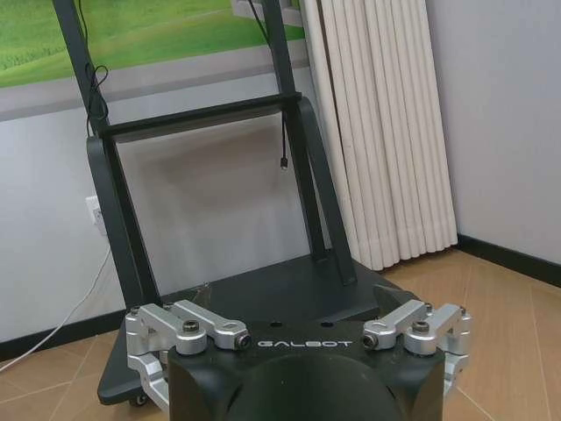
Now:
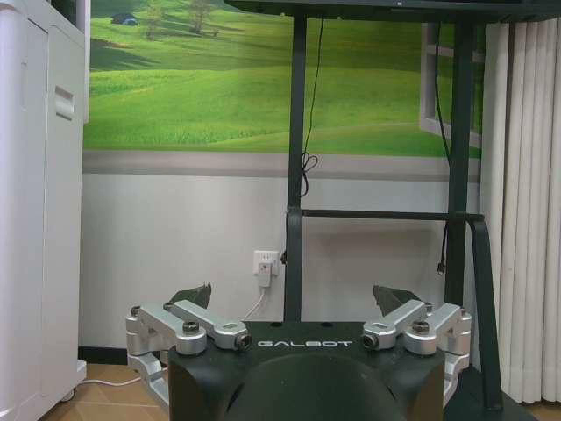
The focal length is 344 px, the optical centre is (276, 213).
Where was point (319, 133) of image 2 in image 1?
[117, 41]
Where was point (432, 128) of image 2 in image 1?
[247, 12]
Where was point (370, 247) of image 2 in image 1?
[215, 161]
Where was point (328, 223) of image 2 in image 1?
[161, 146]
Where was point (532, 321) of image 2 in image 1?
[379, 192]
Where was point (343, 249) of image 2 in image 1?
[186, 171]
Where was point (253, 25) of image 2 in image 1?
out of view
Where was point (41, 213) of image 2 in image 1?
out of view
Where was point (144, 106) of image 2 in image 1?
out of view
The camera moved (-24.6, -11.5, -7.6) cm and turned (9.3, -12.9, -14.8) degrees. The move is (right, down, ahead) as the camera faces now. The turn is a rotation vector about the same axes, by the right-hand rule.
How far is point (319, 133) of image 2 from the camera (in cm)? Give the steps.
In image 1: (117, 41)
Lens distortion: small
Corrected for the turn = (117, 41) rotated by (-9.3, 12.9, 14.8) degrees = (245, 93)
Parallax in x = 245 − 319 = -74 px
Pixels from centre = 245 − 276 = -31 px
Depth = (focal length × move right − pixels from centre × move ahead) ÷ parallax = (344 × (-24.6) − (-31) × (-7.6)) ÷ (-74) = (-8462.4 − 235.6) ÷ (-74) = -8698 ÷ (-74) = 117.5 cm
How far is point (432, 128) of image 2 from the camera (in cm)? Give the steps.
In image 1: (247, 12)
Lens distortion: small
Corrected for the turn = (247, 12) rotated by (-9.3, 12.9, 14.8) degrees = (366, 86)
Parallax in x = 366 − 432 = -66 px
Pixels from centre = 366 − 276 = 90 px
Depth = (focal length × move right − pixels from centre × move ahead) ÷ parallax = (344 × (-24.6) − 90 × (-7.6)) ÷ (-66) = (-8462.4 − (-684)) ÷ (-66) = -7778.4 ÷ (-66) = 117.9 cm
